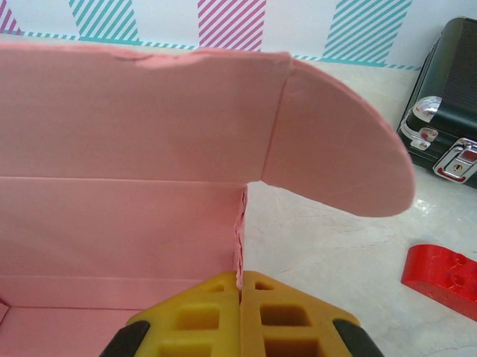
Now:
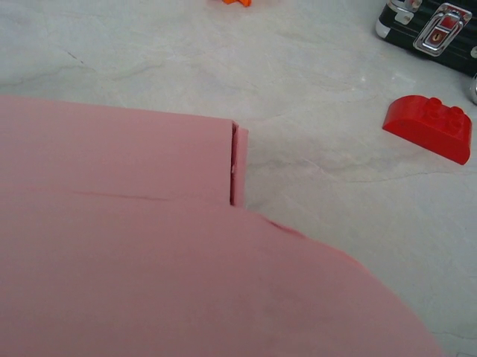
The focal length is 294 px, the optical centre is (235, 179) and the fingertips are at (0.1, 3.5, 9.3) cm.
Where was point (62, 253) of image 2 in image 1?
out of view
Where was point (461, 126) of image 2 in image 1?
out of view
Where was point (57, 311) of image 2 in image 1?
out of view
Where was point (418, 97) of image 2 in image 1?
[439, 249]
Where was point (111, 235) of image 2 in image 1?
out of view
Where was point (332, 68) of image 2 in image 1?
[346, 199]
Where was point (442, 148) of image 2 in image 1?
[472, 313]
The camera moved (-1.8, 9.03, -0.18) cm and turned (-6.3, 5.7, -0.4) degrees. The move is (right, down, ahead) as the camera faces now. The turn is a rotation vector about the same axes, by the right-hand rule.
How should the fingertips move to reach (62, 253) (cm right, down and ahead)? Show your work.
Same point in image 1: out of view, so can't triangulate
Estimated depth ≈ 13.4 cm
Right of the camera = (x − centre x) × depth ÷ focal length = (62 − 235) × 13.4 ÷ 294 = -7.9 cm
Down from the camera = (y − centre y) × depth ÷ focal length = (253 − 179) × 13.4 ÷ 294 = 3.4 cm
Offset = (right, down, depth) − fingertips = (-7.9, 3.4, 13.4) − (0.1, 3.5, 9.3) = (-8.0, -0.1, 4.1) cm
Would the fingertips close on that exact spot? no
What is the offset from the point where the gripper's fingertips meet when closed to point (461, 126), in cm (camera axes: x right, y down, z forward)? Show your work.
Same point in image 1: out of view, so can't triangulate
Estimated depth ≈ 20.9 cm
Right of the camera ≈ 16.3 cm
Down from the camera ≈ -3.8 cm
Offset = (right, down, depth) − fingertips = (16.3, -3.8, 20.9) − (0.1, 3.5, 9.3) = (16.2, -7.3, 11.6) cm
Would the fingertips close on that exact spot? no
